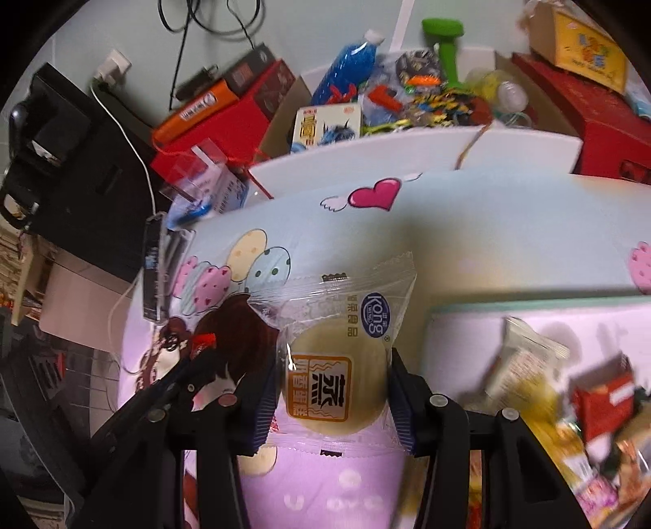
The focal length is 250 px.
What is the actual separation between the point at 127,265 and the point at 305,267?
1.425ft

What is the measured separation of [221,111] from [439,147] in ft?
1.11

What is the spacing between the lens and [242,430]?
6.9 centimetres

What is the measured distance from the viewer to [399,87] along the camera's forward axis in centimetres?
30.6

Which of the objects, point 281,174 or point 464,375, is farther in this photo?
point 281,174

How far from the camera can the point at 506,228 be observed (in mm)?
178

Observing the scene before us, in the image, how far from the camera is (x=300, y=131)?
0.32 meters

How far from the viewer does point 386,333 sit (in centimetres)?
10.1

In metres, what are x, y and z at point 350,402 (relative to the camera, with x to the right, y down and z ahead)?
(0.008, 0.045, 0.091)

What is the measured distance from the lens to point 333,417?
92 mm

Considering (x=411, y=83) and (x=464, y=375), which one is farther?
(x=411, y=83)

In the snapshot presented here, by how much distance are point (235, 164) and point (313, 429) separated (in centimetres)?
45.8

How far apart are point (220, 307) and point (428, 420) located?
255 mm

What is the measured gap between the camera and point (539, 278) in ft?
0.50

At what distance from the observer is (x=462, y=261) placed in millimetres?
186

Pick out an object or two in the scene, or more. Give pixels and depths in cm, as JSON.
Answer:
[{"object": "cake", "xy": [336, 383], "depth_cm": 9.2}]

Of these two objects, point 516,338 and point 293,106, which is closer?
point 516,338

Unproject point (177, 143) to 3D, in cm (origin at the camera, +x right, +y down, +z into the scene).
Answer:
(-29.2, -27.7, 35.7)
